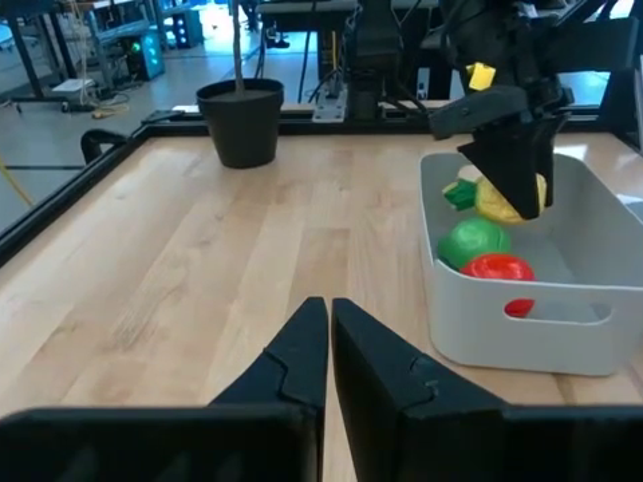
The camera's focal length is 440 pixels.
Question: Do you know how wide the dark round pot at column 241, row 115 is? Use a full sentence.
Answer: The dark round pot at column 241, row 115 measures 0.093 m across.

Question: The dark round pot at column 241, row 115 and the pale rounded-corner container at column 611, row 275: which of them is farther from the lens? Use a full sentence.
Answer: Between the dark round pot at column 241, row 115 and the pale rounded-corner container at column 611, row 275, the one lying at greater depth is the dark round pot.

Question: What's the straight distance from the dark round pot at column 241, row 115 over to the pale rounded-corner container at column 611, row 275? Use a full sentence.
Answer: In the real scene, the dark round pot at column 241, row 115 and the pale rounded-corner container at column 611, row 275 are separated by 0.427 m, point to point.

